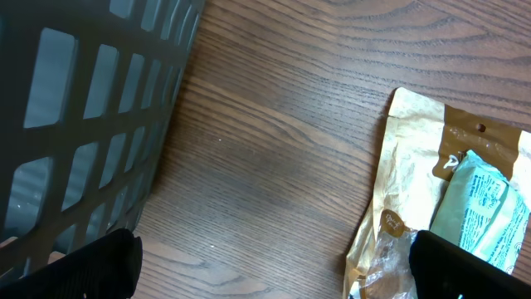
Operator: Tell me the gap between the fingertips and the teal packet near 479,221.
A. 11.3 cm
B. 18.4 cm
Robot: B. 18.4 cm
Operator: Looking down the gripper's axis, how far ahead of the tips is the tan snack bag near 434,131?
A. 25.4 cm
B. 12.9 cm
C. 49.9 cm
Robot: B. 12.9 cm
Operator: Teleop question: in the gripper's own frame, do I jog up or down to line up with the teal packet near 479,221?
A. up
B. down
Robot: B. down
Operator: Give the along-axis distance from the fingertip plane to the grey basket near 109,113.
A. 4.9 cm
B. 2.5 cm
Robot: A. 4.9 cm
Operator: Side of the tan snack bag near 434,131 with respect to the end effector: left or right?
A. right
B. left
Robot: A. right
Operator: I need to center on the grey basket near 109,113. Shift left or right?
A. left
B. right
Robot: A. left
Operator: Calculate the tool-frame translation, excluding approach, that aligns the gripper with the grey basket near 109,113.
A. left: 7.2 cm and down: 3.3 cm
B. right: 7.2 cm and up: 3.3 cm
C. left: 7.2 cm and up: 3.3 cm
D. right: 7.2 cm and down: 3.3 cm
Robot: C. left: 7.2 cm and up: 3.3 cm
